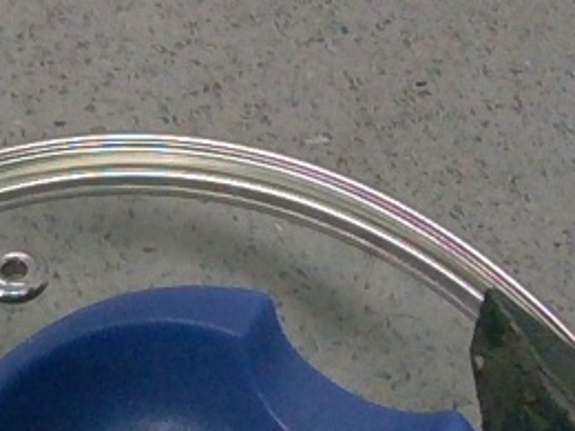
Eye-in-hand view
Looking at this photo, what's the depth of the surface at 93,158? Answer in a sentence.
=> From where the picture was taken, the surface at 93,158 is about 15.7 cm away.
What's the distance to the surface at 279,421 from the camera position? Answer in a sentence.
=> From the look of it, the surface at 279,421 is 8.9 cm from the camera.
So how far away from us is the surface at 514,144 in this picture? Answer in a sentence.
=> In this image, the depth of the surface at 514,144 is roughly 28.1 cm.
